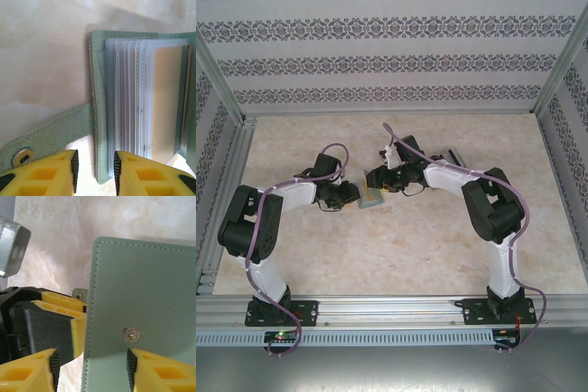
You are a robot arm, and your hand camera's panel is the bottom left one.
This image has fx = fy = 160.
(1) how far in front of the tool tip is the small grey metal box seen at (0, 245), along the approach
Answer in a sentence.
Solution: The gripper's remaining advance to be level with the small grey metal box seen at (0, 245) is 5.2 centimetres.
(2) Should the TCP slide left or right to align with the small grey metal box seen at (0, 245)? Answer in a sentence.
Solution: With the gripper as reference, the small grey metal box seen at (0, 245) sits to the left.
